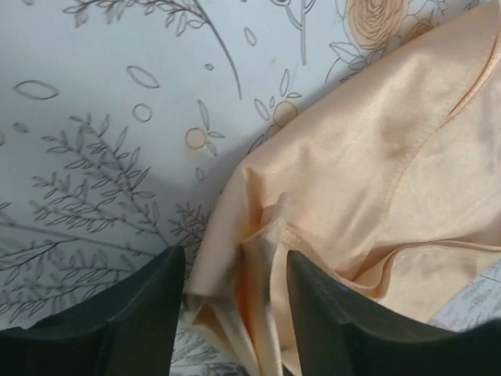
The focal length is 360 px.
**Question:** Looking at the image, how far left or right of the fingertips is the gathered napkin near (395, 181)? (Unit: inches) No need to be exact. Reply in plain English.
**Answer:** Relative to the jaws, the side-to-side position of the gathered napkin is 3 inches to the right.

**Question:** What distance is the gathered napkin from the camera at? (Unit: inches) No need to be exact. Reply in plain English.
**Answer:** Seen from the camera, the gathered napkin lies at a depth of 8 inches.

